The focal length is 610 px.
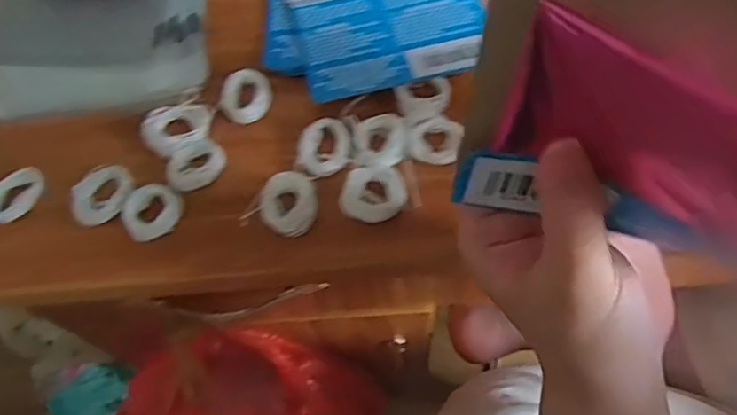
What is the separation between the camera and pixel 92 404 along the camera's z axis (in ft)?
3.588

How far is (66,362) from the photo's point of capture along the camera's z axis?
42.47 inches

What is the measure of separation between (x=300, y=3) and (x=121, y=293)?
0.207 m

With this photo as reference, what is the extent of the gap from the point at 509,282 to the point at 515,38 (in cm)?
10.0

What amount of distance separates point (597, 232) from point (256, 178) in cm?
19.6

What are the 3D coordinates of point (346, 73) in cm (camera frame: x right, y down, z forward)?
(-1.3, -7.8, 35.5)

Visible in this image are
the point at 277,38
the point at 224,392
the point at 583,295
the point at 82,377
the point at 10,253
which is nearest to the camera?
the point at 583,295

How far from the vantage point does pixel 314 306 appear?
471 millimetres

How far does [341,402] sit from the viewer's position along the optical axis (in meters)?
0.569

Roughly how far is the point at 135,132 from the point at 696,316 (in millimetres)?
462

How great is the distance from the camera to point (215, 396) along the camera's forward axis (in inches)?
18.50

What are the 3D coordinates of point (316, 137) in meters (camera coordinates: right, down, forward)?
(-0.029, -0.039, 0.344)

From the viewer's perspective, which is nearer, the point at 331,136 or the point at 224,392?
the point at 331,136

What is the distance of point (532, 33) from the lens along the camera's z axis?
0.545 ft

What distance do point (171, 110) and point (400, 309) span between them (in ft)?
0.748

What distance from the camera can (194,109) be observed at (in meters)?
0.356

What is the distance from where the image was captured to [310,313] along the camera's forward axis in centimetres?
47.8

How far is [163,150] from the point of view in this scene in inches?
13.63

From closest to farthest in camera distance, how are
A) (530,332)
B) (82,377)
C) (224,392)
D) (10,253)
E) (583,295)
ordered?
1. (583,295)
2. (530,332)
3. (10,253)
4. (224,392)
5. (82,377)

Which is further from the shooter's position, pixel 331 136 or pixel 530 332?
pixel 331 136

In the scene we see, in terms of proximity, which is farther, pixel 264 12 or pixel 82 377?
pixel 82 377

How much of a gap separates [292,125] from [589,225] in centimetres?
20.1

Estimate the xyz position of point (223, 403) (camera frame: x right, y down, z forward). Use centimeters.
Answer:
(-11.1, 15.1, 47.4)
